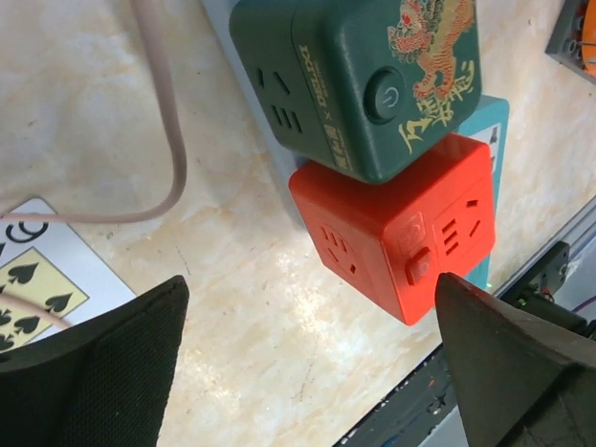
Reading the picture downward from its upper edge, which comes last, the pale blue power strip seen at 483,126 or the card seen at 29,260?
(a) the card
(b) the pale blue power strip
(a) the card

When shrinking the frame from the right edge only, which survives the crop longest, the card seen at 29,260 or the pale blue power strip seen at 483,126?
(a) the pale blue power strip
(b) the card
(b) the card

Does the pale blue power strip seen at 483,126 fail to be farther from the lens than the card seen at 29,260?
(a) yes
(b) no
(b) no

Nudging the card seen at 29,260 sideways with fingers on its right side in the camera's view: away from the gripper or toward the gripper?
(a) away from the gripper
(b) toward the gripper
(a) away from the gripper

